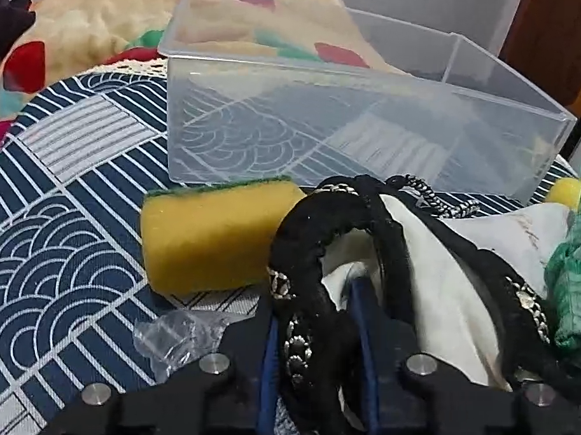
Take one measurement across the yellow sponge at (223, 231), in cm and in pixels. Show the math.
Physical size ~ 3.9 cm
Edges: (219, 186), (230, 288)
Size in pixels = sqrt((230 - 219)**2 + (288 - 186)**2) = 103 px
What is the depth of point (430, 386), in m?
0.070
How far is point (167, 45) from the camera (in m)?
0.150
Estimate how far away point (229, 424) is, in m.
0.064
